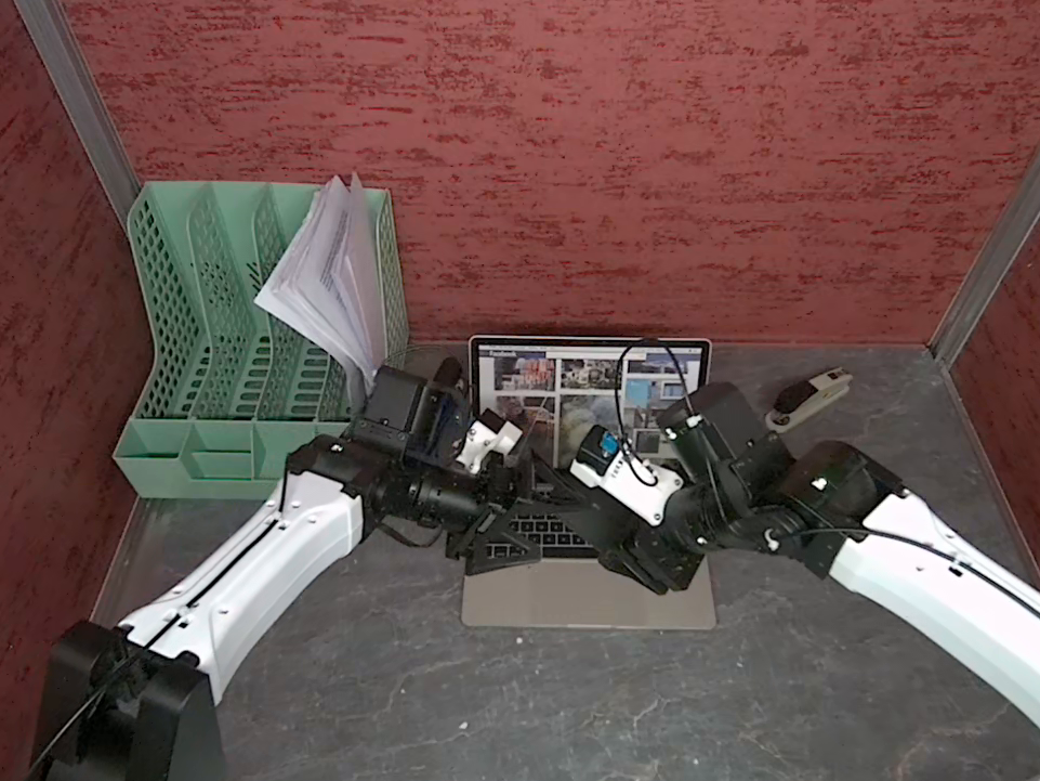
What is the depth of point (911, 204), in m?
1.067
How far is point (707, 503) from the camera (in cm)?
61.7
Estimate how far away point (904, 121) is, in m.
0.976
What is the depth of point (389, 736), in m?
0.856
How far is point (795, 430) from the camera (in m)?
1.133
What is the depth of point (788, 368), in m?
1.192
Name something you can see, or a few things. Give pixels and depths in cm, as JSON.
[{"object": "white paper stack", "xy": [331, 280], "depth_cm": 89.3}, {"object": "beige black stapler", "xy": [794, 400], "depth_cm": 111.0}]
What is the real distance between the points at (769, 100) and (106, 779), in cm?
93.9
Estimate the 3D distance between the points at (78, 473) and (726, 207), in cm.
89.9
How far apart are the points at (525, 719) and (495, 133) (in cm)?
70.2
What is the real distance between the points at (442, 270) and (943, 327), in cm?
78.9
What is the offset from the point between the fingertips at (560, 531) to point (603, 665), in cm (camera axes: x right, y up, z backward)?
5.5, -17.7, -14.5
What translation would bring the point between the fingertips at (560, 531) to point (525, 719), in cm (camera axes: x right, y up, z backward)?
-3.5, -22.3, -10.4
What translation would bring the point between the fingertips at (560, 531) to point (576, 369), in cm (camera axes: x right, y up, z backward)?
2.7, 17.2, -22.4
